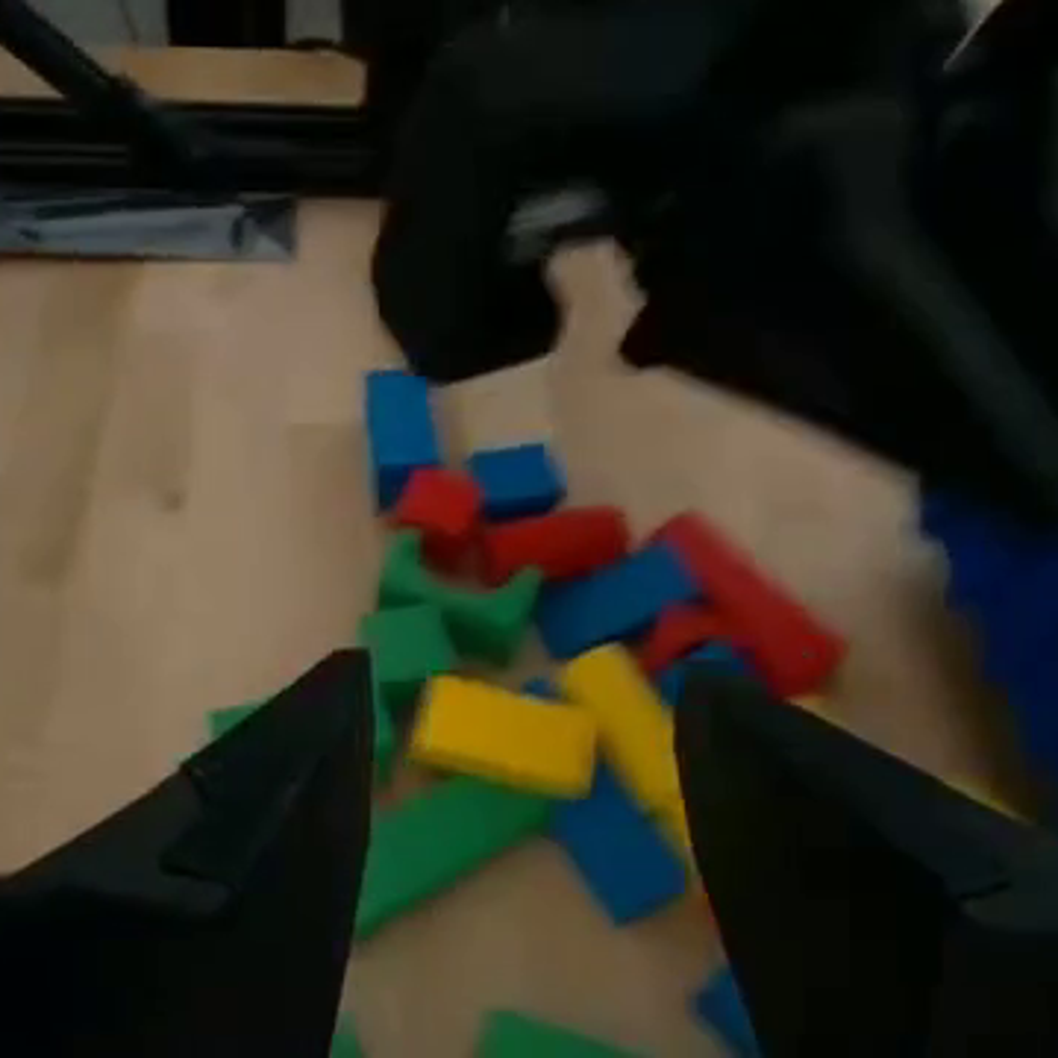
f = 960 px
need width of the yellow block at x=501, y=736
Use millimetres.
31 mm

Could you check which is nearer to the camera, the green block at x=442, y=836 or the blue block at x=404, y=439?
the green block

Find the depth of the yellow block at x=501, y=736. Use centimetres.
33.0 cm

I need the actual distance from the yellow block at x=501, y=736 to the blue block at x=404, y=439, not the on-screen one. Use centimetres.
14.5 cm

